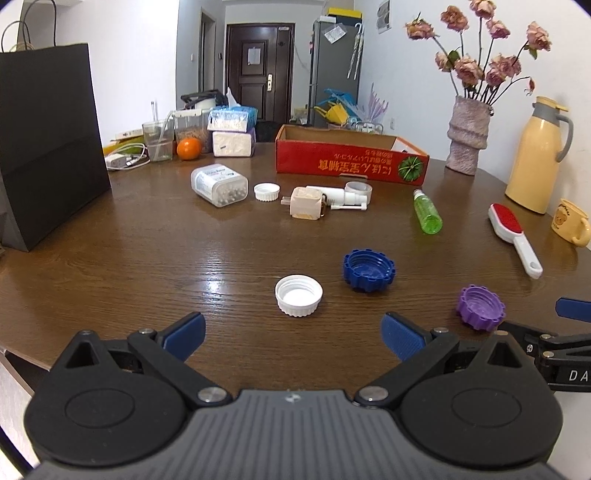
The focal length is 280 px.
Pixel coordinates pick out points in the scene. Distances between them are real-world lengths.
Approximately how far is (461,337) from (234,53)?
5068mm

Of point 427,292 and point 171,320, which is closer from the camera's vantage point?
point 171,320

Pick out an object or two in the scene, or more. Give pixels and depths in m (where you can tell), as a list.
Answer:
- round dark wooden table (148, 251): 0.304 m
- notched dark blue plastic lid (368, 270)
- ribbed white plastic cap (298, 294): 0.241 m

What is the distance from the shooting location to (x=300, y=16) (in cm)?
342.9

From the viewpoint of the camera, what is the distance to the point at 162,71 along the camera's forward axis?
2166mm

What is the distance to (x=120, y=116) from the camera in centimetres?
235.1

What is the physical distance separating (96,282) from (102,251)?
6.5 centimetres

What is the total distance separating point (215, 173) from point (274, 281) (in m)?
0.230

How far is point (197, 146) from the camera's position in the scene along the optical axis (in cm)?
62.1

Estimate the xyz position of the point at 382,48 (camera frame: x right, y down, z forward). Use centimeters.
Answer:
(79.5, -177.8, 192.7)

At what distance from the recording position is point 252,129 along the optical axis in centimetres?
67.0

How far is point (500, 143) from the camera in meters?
0.793

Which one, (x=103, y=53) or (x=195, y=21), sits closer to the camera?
(x=103, y=53)

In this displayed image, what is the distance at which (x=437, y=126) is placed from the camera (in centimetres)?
129.2

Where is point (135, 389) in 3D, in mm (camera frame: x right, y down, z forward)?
(-40, 36, 54)

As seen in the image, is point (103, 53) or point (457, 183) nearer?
point (457, 183)

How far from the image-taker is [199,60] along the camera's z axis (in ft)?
9.261

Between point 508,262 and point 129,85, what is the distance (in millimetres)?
3277
